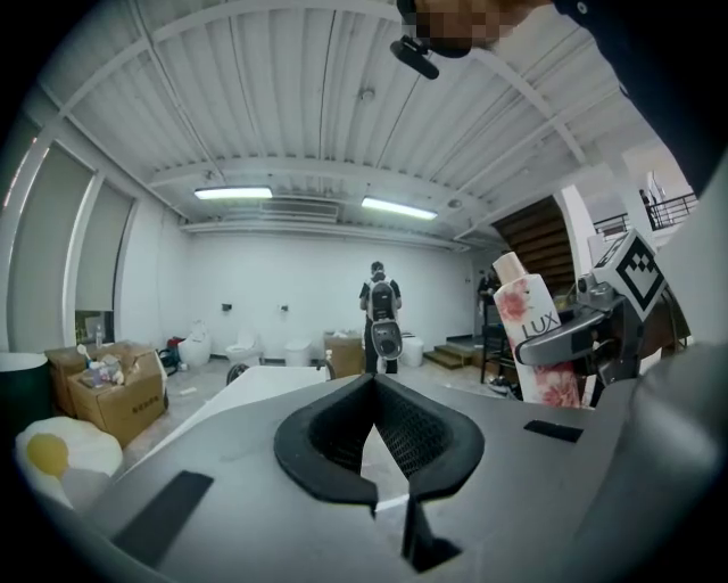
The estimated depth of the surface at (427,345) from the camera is 12.3 ft.
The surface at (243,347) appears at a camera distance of 7.9 ft.
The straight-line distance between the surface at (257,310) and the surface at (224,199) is 7.0 ft.
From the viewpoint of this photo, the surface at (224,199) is 7.6 ft away.
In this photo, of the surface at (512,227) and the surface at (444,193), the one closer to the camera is the surface at (444,193).
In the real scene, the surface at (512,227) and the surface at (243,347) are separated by 18.0 ft, point to point.
